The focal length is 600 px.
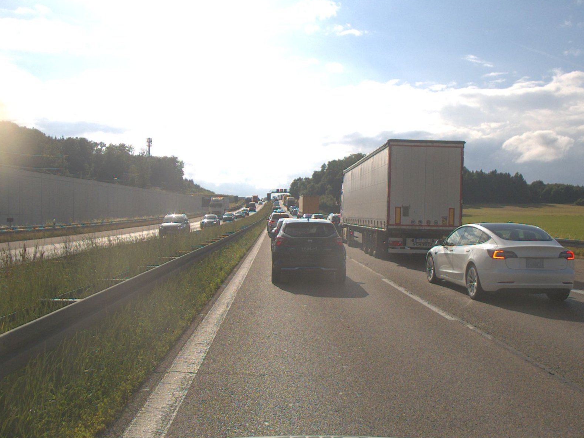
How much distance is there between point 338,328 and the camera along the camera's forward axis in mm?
8319

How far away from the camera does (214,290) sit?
11964mm

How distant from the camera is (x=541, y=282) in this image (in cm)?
1079

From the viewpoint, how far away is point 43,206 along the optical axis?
208ft

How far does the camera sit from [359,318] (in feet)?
30.2

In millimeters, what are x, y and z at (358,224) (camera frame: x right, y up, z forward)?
(3087, -216, 28005)

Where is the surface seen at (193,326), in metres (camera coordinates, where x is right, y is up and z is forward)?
(-1.38, -1.44, 8.46)

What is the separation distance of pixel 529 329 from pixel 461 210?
12230mm

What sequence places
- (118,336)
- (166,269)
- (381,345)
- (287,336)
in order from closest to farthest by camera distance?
(118,336)
(381,345)
(287,336)
(166,269)

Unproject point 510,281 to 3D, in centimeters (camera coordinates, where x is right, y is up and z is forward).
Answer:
(395, -108, 1086)

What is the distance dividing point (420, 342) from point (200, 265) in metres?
6.56

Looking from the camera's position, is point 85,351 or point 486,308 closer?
point 85,351

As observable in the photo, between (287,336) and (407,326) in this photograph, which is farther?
(407,326)

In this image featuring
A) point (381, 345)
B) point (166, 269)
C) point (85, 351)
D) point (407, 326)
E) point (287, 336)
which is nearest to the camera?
point (85, 351)

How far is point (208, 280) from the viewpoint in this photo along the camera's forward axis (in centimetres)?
1308

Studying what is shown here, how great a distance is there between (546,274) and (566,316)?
1309 millimetres

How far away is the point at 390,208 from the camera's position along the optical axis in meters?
19.8

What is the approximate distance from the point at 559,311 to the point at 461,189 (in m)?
10.7

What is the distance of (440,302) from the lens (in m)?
11.0

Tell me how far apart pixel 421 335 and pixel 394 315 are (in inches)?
64.6

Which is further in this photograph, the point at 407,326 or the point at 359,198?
the point at 359,198

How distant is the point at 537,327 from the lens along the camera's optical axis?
28.2 feet

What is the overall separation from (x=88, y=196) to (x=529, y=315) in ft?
246
